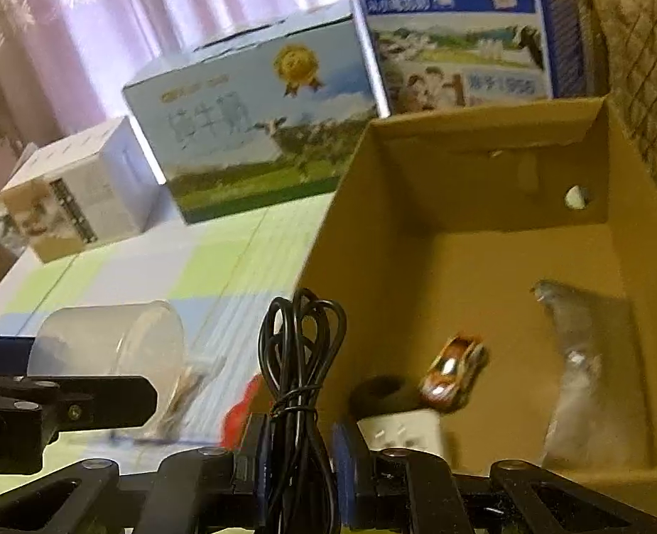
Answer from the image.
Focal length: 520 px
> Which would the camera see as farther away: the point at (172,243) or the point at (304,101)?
the point at (172,243)
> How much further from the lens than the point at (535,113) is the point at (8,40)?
110.3cm
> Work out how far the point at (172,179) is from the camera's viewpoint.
63.0cm
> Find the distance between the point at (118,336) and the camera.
19.4cm
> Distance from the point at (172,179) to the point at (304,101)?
19.2cm
